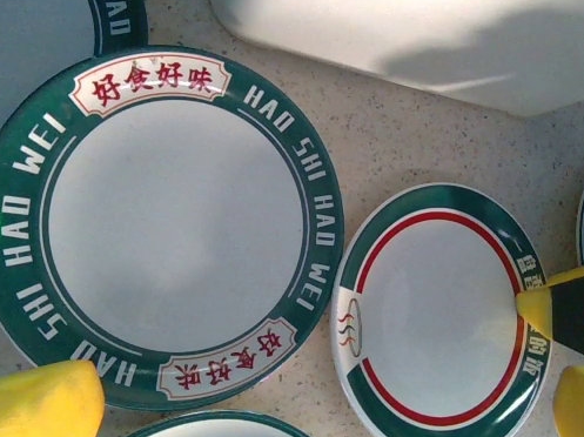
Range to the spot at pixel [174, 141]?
249mm
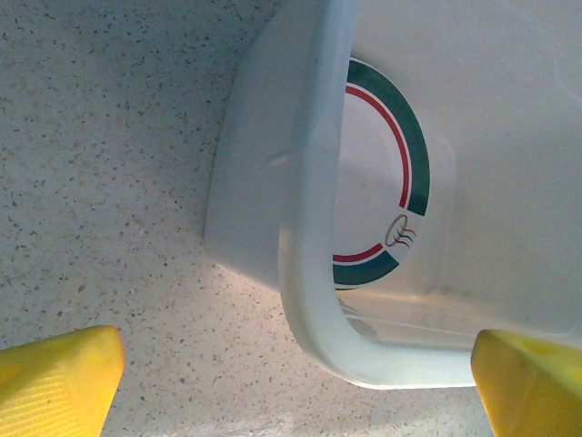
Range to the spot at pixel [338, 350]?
107mm
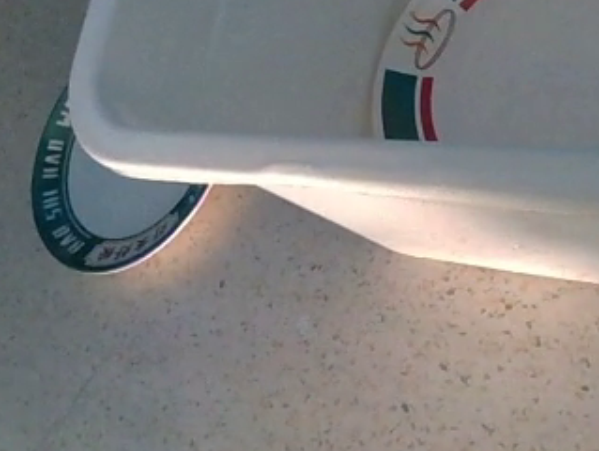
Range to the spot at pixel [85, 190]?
512mm
